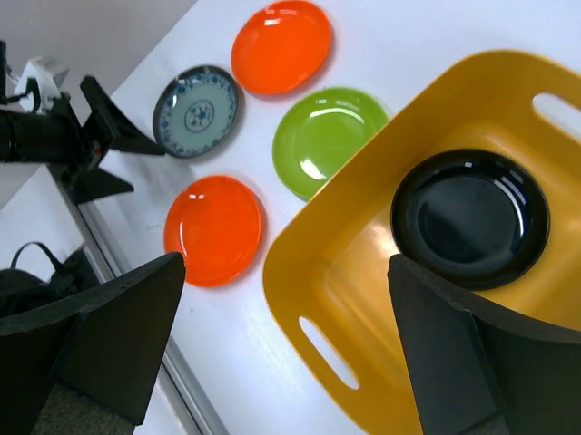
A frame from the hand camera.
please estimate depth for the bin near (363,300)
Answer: about 40.2 centimeters
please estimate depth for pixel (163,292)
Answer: about 12.8 centimeters
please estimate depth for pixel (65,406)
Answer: about 7.5 centimeters
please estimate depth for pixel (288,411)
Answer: about 40.4 centimeters
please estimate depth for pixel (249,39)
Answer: about 52.6 centimeters
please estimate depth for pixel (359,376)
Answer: about 33.2 centimeters
